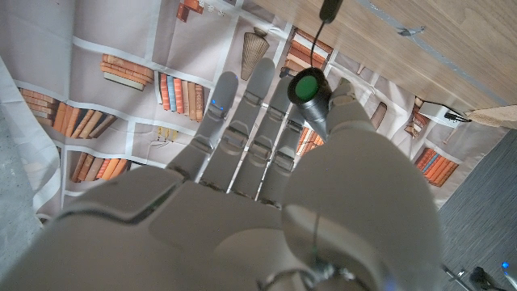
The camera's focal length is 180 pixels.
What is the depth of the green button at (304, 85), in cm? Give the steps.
True size ≈ 1.4 cm
Edges: (299, 80), (313, 95)
Size in the image = √((313 − 299)² + (95 − 80)²) = 21 px
Depth = focal length × true size ÷ size in the image = 180 × 1.4 ÷ 21 = 12.0 cm
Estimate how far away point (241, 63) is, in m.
0.543
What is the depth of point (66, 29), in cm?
43.6
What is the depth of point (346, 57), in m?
0.589
